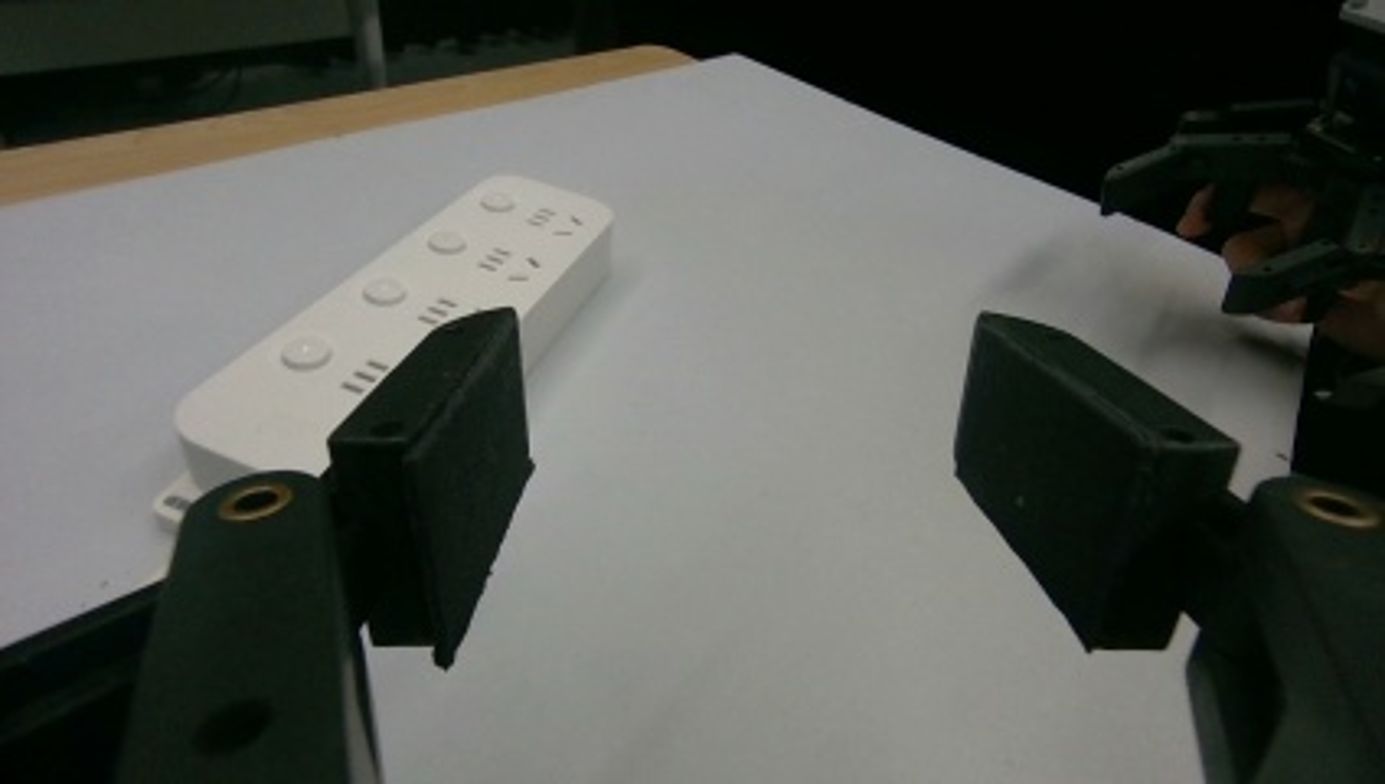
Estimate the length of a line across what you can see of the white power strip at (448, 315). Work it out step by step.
Physical span ≈ 21.5 cm
Opposite edges: (164, 519), (603, 205)
Span in pixels = sqrt((603 - 164)^2 + (519 - 205)^2) = 540 px
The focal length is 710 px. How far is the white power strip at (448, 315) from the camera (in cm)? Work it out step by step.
Depth = focal length * physical span / span in pixels = 710 * 21.5 / 540 = 28.3 cm
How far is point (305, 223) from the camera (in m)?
0.344
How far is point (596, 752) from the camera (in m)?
0.188
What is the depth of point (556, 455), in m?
0.263
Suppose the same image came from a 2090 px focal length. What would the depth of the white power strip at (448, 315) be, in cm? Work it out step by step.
Depth = focal length * physical span / span in pixels = 2090 * 21.5 / 540 = 83.2 cm
